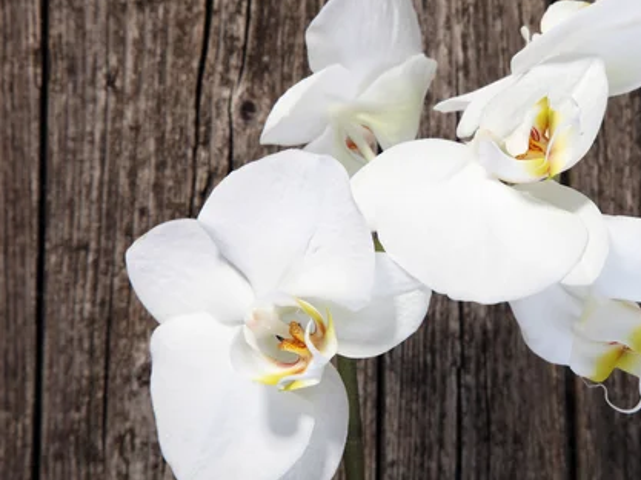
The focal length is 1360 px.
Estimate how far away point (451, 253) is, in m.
0.34
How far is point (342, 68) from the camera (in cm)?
38.3
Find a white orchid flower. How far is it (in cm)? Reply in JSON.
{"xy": [265, 330], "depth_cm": 35.5}
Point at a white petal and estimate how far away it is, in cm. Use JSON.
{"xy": [463, 223], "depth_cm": 35.0}
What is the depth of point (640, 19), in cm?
36.4
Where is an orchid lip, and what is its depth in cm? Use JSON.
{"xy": [289, 343], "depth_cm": 35.1}
